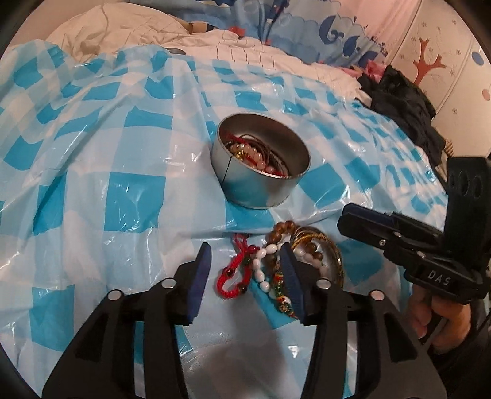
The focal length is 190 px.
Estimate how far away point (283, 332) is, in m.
0.117
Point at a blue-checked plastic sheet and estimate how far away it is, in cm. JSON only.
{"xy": [111, 195], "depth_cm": 13.9}
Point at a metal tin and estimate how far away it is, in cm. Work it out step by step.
Pixel: (249, 187)
Edge pixels: (213, 145), (300, 178)
Apparent size = sqrt((300 - 213)**2 + (178 - 145)**2) = 93 px
Actual size ~ 8.5 cm
Depth = focal length * actual size / apparent size = 190 * 8.5 / 93 = 17.4 cm
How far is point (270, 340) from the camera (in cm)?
11.1
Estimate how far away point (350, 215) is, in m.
0.129
